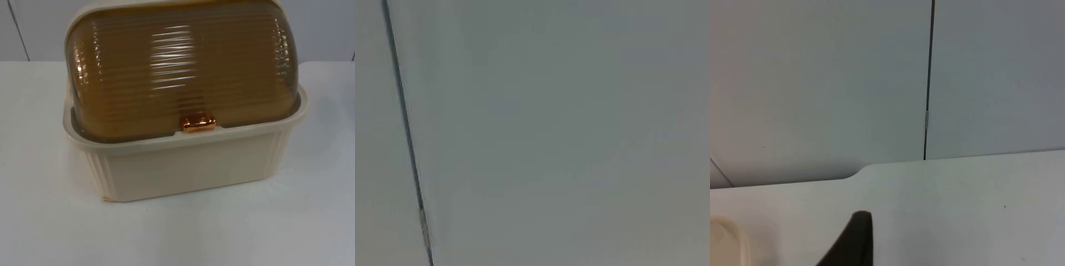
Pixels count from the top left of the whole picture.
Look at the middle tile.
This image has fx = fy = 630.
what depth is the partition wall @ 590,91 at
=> 18.2 inches
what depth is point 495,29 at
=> 16.7 inches
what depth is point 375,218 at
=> 20.7 inches
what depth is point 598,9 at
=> 16.6 inches
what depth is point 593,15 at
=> 16.7 inches
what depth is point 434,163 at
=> 19.4 inches
